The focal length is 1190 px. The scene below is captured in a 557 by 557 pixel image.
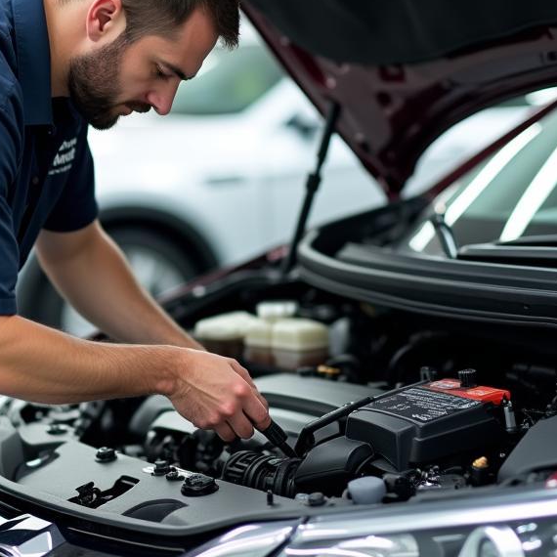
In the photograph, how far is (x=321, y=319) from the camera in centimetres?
234

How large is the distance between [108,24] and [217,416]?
0.54m

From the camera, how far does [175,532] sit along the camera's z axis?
128 centimetres

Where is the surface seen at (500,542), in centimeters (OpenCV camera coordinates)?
(21, 25, 114)

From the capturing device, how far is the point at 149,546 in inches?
51.5

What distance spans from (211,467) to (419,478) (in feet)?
1.38

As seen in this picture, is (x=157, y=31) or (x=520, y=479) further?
(x=157, y=31)

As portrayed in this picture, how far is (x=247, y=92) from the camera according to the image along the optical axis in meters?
4.81

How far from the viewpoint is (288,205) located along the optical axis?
469 cm

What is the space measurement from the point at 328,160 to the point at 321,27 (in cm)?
269

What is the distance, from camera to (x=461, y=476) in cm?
145

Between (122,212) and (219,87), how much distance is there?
0.74m

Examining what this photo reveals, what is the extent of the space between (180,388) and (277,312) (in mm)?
757

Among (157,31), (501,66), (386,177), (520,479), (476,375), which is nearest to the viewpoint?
(520,479)

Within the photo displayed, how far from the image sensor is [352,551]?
1.18 metres

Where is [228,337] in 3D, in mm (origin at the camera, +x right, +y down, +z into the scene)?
(-95, 112, 2243)

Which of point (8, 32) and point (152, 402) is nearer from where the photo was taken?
point (8, 32)

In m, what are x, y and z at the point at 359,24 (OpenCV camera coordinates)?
(0.15, -0.47, 2.25)

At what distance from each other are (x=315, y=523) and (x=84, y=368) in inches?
16.4

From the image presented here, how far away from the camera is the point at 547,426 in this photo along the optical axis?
1405 millimetres

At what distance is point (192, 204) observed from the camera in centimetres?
452

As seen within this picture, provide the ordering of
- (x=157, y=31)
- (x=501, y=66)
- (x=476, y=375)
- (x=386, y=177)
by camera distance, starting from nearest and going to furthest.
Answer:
(x=157, y=31) < (x=476, y=375) < (x=501, y=66) < (x=386, y=177)

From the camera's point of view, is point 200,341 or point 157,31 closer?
point 157,31
